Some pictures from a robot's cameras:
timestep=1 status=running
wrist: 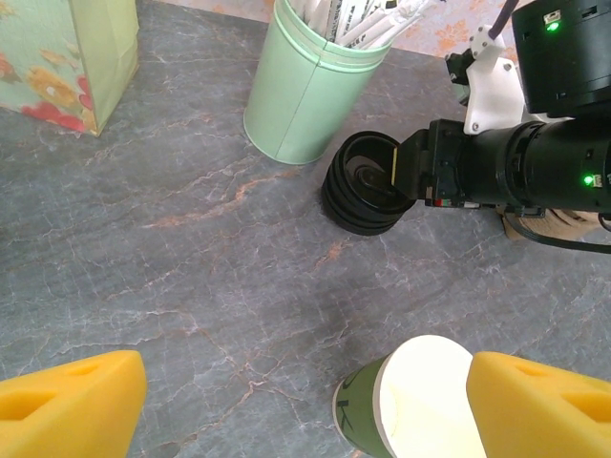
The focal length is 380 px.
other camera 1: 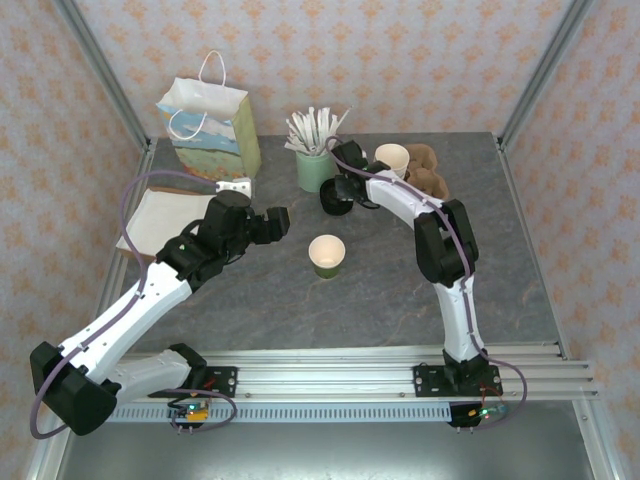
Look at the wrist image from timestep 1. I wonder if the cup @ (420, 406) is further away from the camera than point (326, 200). no
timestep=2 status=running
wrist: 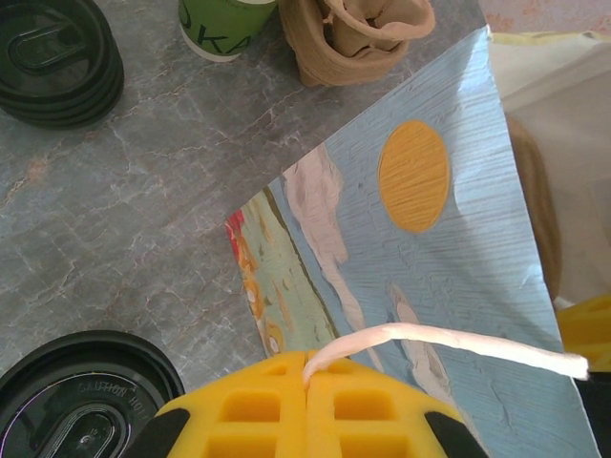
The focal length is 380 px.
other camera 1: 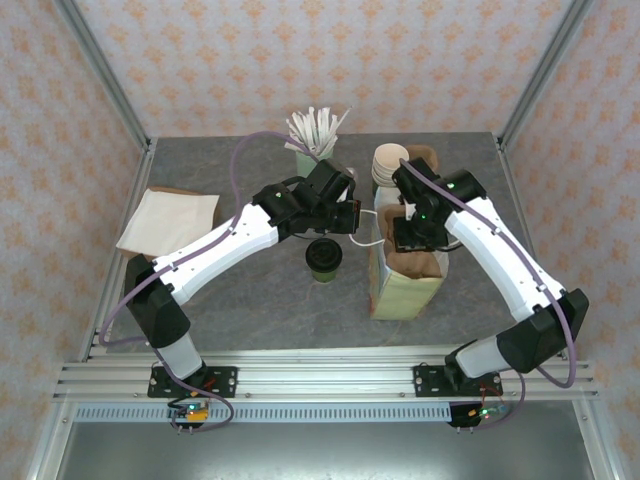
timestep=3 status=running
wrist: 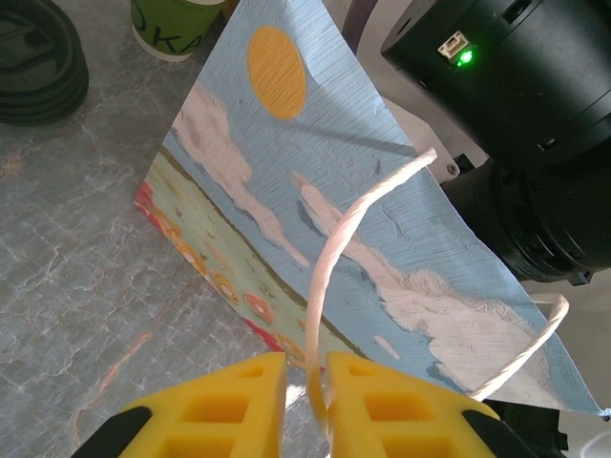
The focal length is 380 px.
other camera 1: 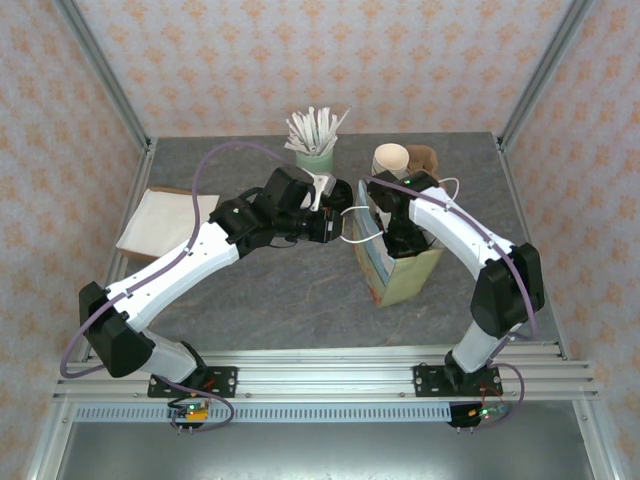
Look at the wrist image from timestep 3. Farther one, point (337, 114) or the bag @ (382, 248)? the bag @ (382, 248)
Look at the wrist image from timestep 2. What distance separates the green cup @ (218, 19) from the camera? 0.278 m
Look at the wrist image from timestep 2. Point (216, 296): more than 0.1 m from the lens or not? yes
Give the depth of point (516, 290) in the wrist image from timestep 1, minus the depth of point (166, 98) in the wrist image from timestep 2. 0.128 m
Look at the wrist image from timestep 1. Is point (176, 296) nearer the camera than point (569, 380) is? no
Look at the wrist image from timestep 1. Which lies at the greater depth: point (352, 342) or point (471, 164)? point (352, 342)
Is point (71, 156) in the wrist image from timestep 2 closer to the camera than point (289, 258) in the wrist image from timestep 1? yes
